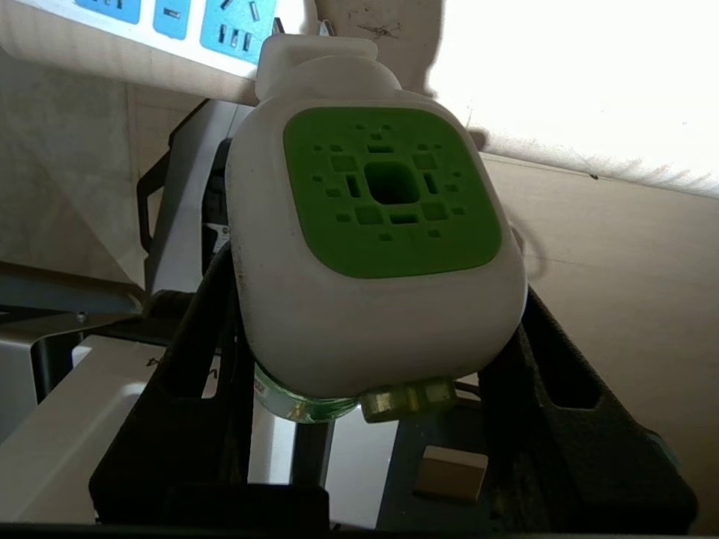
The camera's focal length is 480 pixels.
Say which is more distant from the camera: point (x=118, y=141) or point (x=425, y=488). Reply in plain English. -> Farther: point (x=118, y=141)
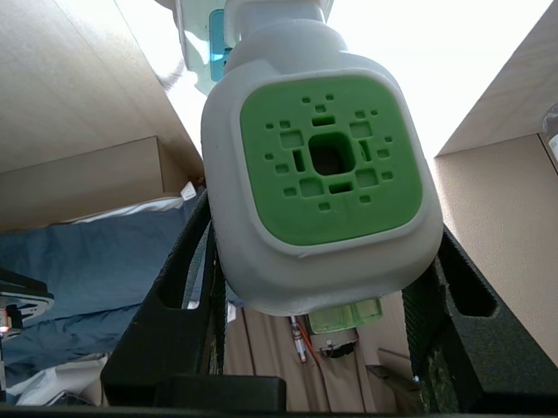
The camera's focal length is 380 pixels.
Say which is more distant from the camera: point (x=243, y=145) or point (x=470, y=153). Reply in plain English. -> Farther: point (x=470, y=153)
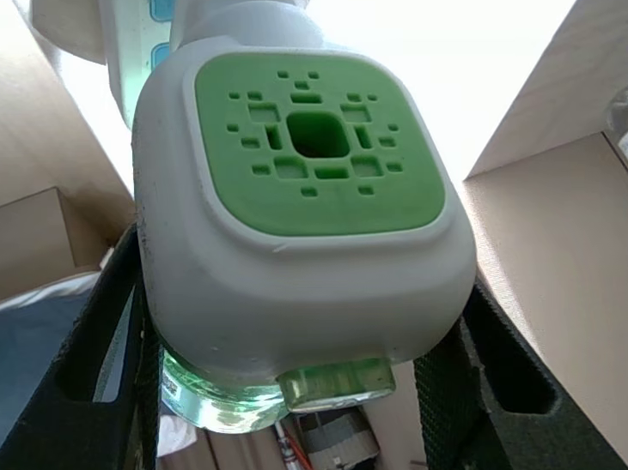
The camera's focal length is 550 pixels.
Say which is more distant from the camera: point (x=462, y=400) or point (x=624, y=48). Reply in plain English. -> Farther: point (x=624, y=48)
